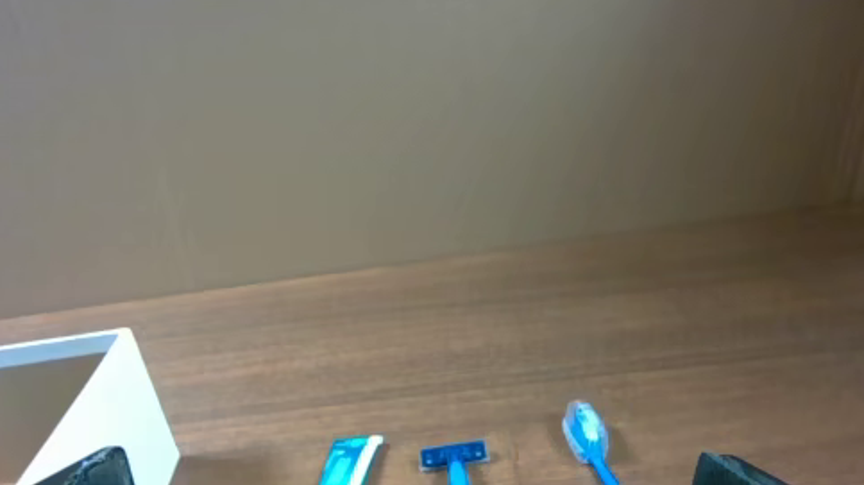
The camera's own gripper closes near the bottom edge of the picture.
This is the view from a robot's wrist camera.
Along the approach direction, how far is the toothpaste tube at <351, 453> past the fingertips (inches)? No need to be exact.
~8 in
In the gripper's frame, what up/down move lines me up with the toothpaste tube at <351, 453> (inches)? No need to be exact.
7 in down
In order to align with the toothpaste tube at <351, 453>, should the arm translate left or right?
left
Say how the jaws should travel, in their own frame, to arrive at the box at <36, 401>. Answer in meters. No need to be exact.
0.25 m left / 0.16 m down / 0.22 m forward
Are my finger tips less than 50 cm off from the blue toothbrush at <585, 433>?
yes
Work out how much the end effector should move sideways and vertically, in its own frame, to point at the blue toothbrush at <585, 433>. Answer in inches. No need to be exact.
4 in right / 6 in down
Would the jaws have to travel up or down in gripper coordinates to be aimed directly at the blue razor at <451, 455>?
down
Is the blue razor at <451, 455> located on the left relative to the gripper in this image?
no
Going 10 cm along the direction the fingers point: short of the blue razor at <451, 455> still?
yes
